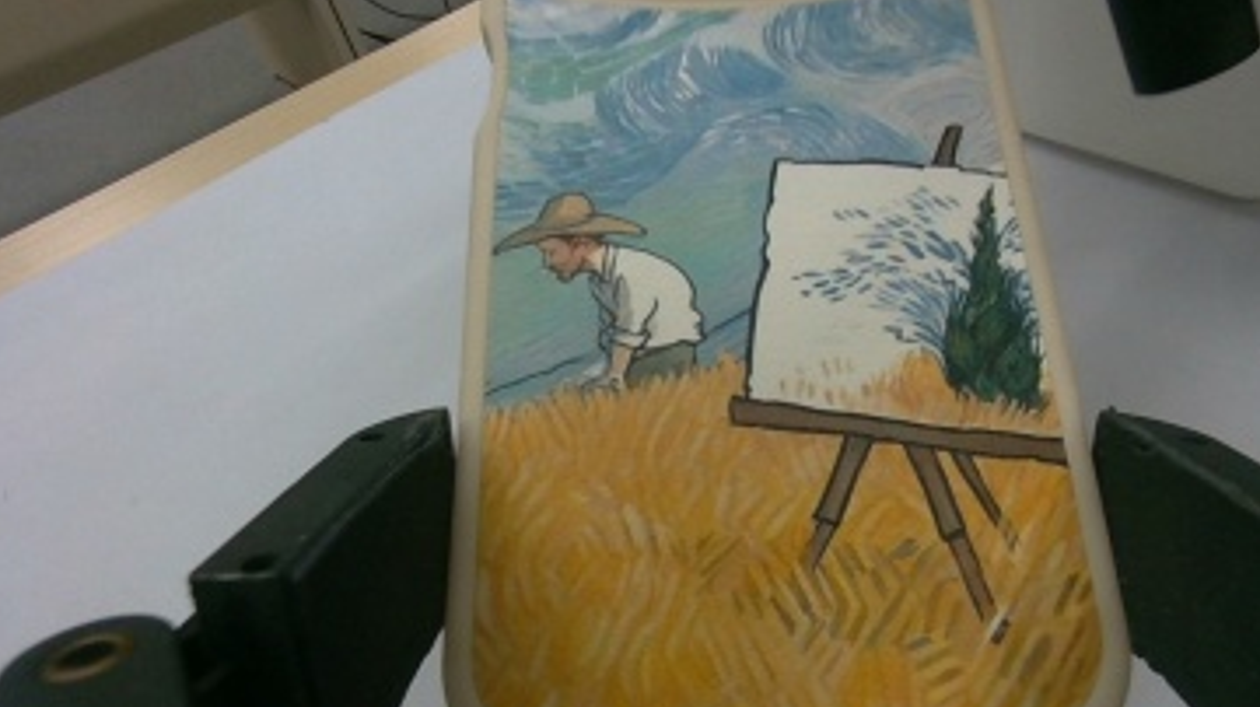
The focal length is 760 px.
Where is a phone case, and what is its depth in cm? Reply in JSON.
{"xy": [785, 596], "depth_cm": 8.0}
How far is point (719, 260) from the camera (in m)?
0.10
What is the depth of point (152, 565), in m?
0.23
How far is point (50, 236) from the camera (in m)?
0.38
